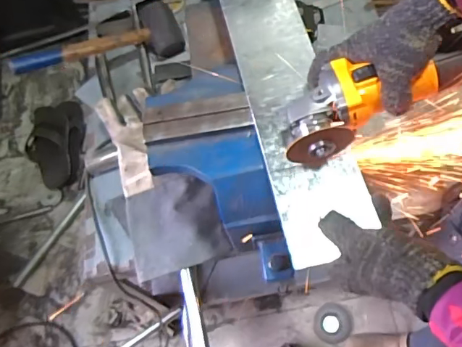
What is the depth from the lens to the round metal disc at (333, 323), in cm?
118.4
